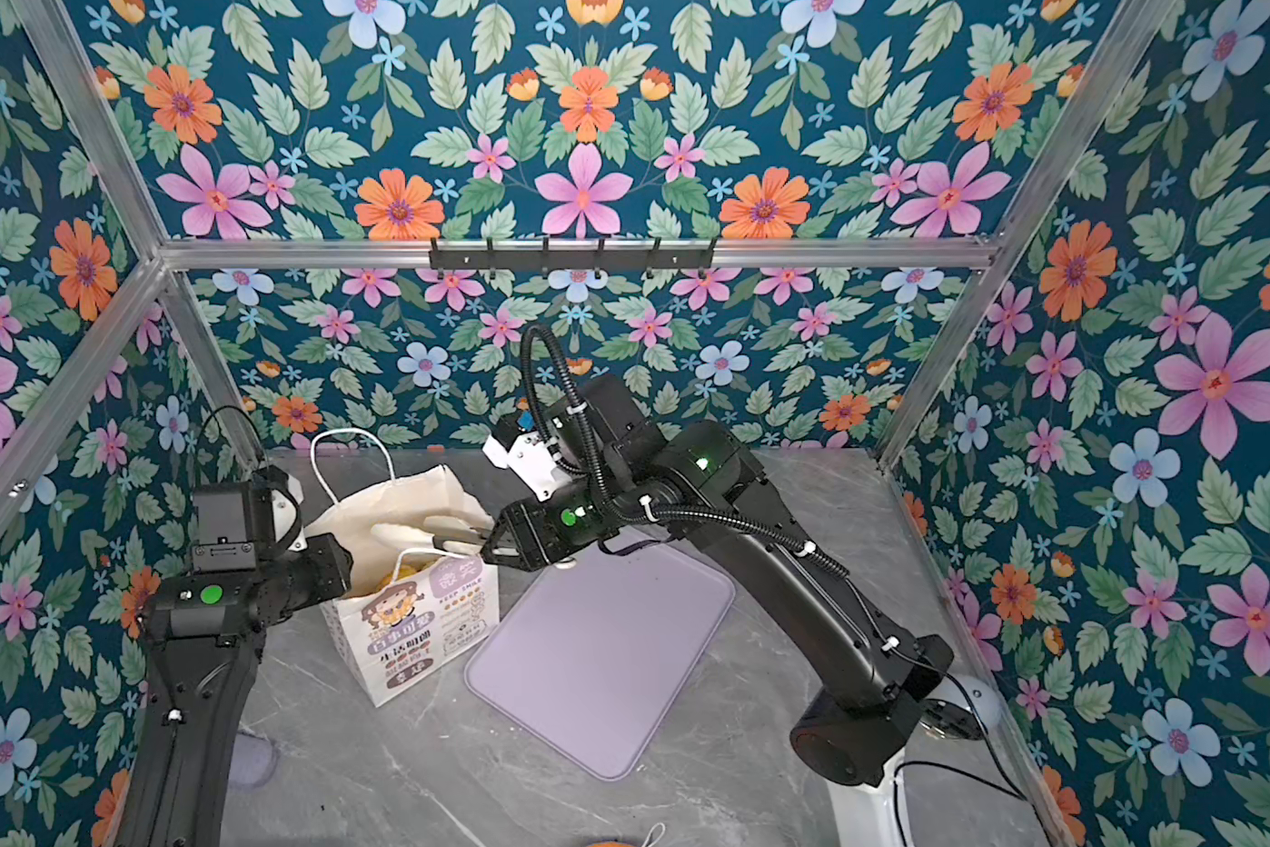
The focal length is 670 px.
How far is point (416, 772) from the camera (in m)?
0.882
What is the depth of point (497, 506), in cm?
116.1
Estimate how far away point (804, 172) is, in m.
0.863
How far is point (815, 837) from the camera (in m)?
0.822
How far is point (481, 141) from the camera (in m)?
0.840
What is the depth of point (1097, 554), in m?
0.819
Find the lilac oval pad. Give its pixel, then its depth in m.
(254, 758), 0.859 m
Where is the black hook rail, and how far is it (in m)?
(491, 258), 0.936 m
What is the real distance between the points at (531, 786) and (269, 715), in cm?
37.9
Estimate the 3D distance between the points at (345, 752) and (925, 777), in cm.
76.3
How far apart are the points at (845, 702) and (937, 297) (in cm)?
80.0
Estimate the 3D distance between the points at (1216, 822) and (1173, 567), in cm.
25.9
